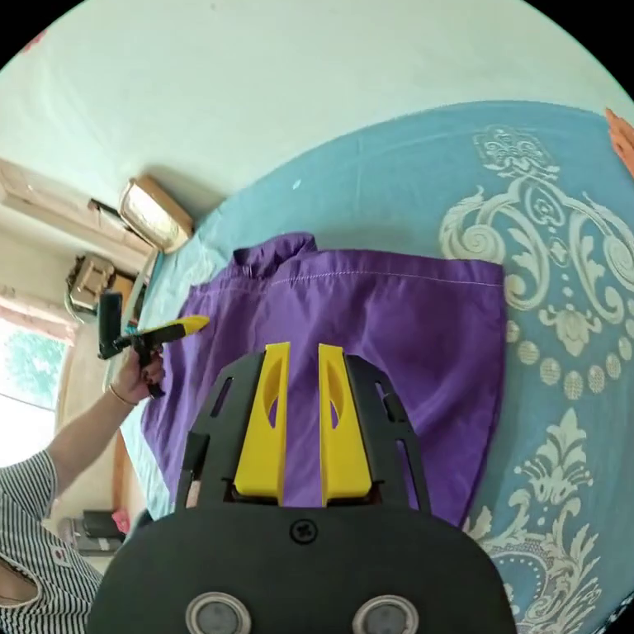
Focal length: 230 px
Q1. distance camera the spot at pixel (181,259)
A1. About 89.8 centimeters.

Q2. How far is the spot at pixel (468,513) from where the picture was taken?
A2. About 11.6 centimeters.

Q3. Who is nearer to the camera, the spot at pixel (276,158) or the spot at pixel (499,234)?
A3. The spot at pixel (499,234).

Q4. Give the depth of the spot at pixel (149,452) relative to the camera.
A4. About 49.2 centimeters.

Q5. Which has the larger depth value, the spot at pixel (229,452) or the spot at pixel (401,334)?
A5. The spot at pixel (401,334).

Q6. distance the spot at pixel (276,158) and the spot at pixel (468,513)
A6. About 80.6 centimeters.

